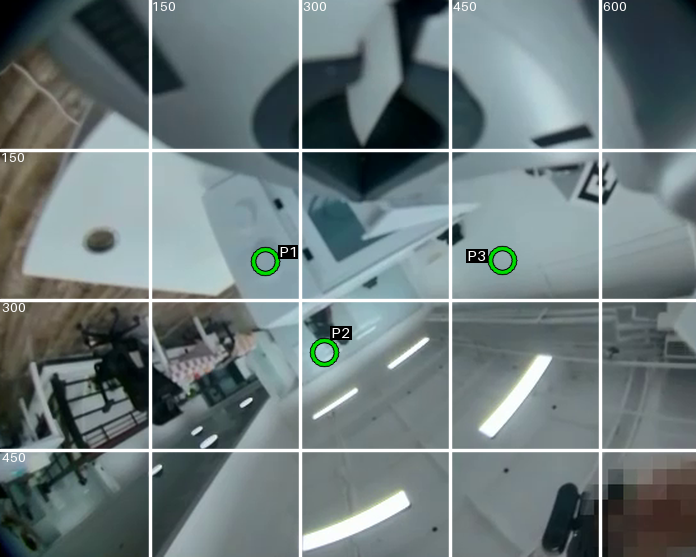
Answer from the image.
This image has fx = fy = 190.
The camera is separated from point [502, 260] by 2.8 meters.
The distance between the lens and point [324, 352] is 5.1 meters.
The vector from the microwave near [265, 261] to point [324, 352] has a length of 5.3 meters.
